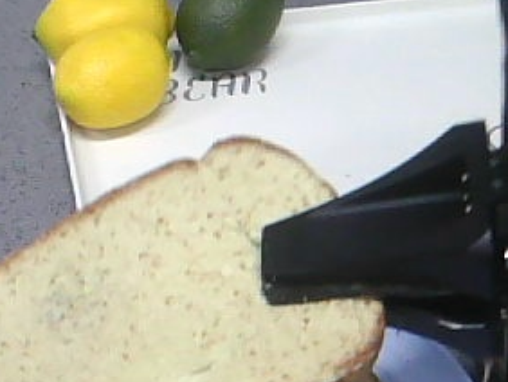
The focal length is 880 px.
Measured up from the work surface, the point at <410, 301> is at 0.122 m.
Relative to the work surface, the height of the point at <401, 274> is 0.138 m.
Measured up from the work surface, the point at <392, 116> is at 0.000 m.
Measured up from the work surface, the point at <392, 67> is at 0.000 m.
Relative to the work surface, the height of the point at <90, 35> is 0.054 m.
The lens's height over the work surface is 0.313 m.
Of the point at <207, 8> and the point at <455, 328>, the point at <455, 328> is higher.
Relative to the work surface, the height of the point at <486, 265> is 0.148 m.
